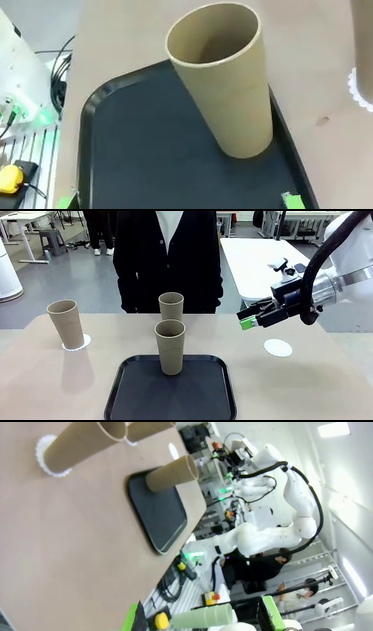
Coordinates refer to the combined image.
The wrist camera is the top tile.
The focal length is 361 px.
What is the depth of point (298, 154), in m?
0.359
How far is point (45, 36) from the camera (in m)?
2.599
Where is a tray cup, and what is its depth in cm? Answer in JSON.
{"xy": [224, 77], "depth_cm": 28.6}
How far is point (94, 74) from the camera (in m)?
0.599
